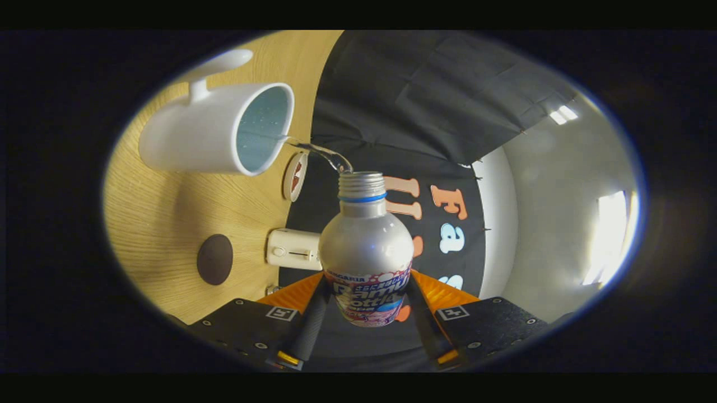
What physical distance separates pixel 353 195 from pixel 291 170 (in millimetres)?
487

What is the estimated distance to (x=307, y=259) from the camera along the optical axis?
0.501m

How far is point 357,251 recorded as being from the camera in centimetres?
10.2

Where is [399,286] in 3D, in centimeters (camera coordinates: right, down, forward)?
(2.4, 6.2, 11.6)

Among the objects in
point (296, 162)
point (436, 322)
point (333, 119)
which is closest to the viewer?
point (436, 322)

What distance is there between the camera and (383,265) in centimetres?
10.3

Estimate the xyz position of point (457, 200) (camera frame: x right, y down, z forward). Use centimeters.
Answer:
(60.4, -6.6, 107.5)

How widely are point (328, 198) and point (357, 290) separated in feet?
2.654

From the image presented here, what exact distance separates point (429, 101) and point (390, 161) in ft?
1.498

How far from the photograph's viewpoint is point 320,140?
95.5 cm

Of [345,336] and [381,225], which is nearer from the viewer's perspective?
[381,225]

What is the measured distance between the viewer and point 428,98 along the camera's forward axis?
0.676m

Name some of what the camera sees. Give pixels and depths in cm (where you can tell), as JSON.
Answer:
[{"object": "clear stream", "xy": [322, 151]}, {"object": "small round lid", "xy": [295, 176]}, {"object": "white cup", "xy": [218, 129]}, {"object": "wooden table", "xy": [162, 224]}, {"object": "silver bottle", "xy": [366, 246], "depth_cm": 10.2}, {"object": "white box", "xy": [294, 249], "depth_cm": 50.0}]

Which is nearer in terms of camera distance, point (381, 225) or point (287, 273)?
point (381, 225)

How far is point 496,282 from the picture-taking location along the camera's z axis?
1606mm

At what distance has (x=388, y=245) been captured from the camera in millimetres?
105

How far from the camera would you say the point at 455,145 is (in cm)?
98.6
